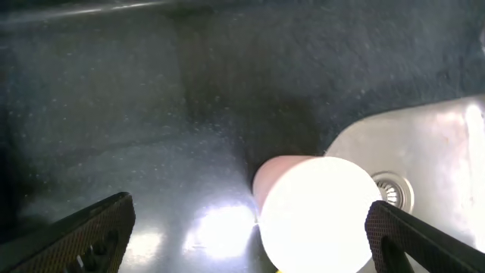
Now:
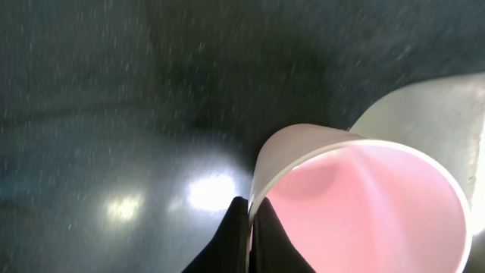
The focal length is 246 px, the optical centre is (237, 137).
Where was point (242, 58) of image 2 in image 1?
[245, 104]
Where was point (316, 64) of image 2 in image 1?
[296, 105]
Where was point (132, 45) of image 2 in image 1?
[172, 100]
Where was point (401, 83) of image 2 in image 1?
[362, 115]
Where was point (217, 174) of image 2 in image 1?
[230, 188]
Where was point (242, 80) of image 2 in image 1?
[245, 118]
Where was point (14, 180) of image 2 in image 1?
[93, 191]
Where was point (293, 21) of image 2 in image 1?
[278, 78]
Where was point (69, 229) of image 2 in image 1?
hidden
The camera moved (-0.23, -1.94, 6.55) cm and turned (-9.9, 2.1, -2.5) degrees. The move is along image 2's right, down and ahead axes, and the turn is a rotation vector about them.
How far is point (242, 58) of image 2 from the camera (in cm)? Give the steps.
In image 1: (245, 104)
Lens distortion: small
Without the rotation = (245, 104) rotated by (9.9, -2.1, 2.5) degrees = (239, 59)
Parallax in x = 239 - 242 = -3 px, too small to triangulate
Depth by eye ≈ 15.4 cm
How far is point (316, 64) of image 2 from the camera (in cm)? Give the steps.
In image 1: (296, 105)
Lens distortion: small
Without the rotation = (296, 105) rotated by (9.9, -2.1, 2.5) degrees = (291, 63)
Parallax in x = 291 - 316 = -25 px
Pixels from centre = 291 - 237 = 54 px
Depth = (focal length · move right - pixels from centre · move ahead) / parallax = (246 · (-0.23) - 54 · 6.55) / (-25) = (-56.58 - 353.7) / (-25) = -410.28 / (-25) = 16.4 cm
